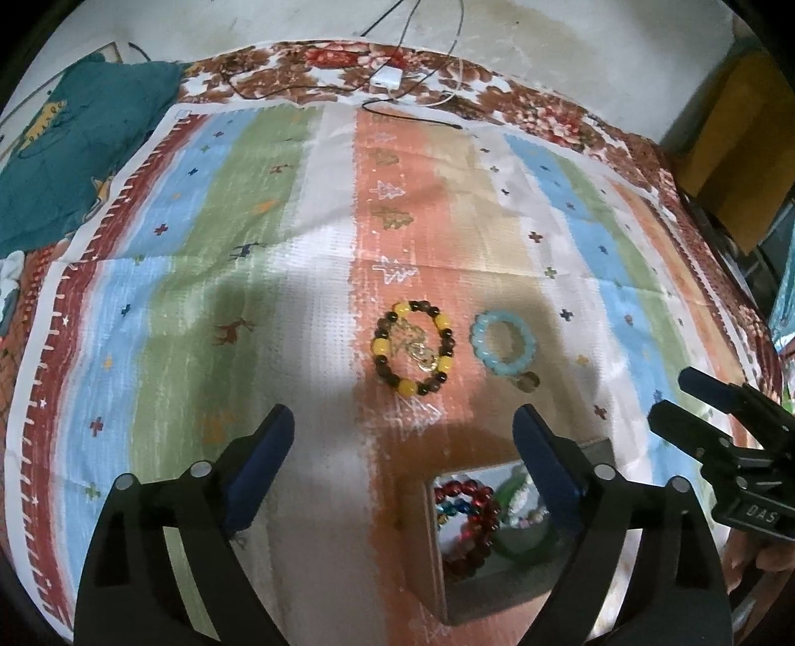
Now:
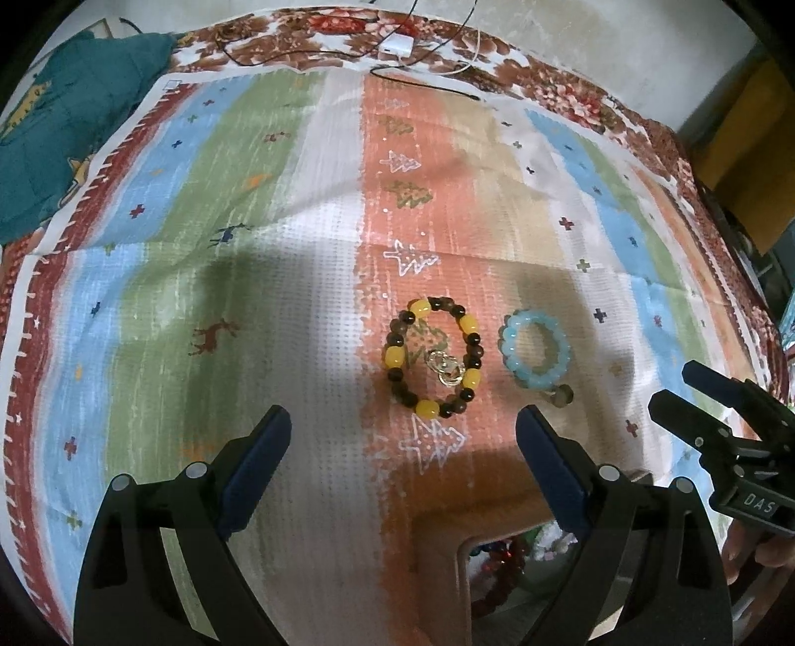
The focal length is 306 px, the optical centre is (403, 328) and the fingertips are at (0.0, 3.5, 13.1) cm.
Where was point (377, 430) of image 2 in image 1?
[366, 403]
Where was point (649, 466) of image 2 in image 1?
[621, 448]
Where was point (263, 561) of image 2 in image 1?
[267, 511]
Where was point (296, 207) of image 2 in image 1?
[301, 229]
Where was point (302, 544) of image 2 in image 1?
[301, 497]
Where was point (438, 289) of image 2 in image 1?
[418, 295]
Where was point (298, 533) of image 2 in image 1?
[297, 487]
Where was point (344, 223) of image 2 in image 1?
[340, 243]
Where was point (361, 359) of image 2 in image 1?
[354, 349]
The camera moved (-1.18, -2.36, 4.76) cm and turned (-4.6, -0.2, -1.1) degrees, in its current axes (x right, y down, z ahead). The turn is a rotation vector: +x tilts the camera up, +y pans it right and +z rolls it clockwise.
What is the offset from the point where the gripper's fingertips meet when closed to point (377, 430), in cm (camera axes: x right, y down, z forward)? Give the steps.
In image 1: (366, 403)
Lens distortion: small
Corrected for the turn = (366, 403) rotated by (4.6, 0.2, 1.1) degrees = (366, 377)
Parallax in y = 377 - 430 = -53 px
Pixels from centre = 377 - 328 = 49 px
Depth = (focal length · move down - pixels from centre · move ahead) / parallax = (306 · (-2.36) - 49 · 4.76) / (-53) = (-722.16 - 233.24) / (-53) = -955.4 / (-53) = 18.0 cm
Right of the camera ≈ -1.6 cm
Down from the camera ≈ 6.2 cm
From the fingertips = (right, down, depth) - fingertips = (-1.6, 6.2, 18.0) - (0.0, 3.5, 13.1) = (-1.6, 2.7, 4.9) cm
Between the fingers? no
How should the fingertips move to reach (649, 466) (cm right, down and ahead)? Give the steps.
In image 1: (621, 448)
Lens distortion: too large to triangulate
Estimated depth ≈ 19.7 cm
Right of the camera ≈ 23.4 cm
Down from the camera ≈ 13.2 cm
From the fingertips = (right, down, depth) - fingertips = (23.4, 13.2, 19.7) - (0.0, 3.5, 13.1) = (23.4, 9.7, 6.6) cm
Between the fingers? no
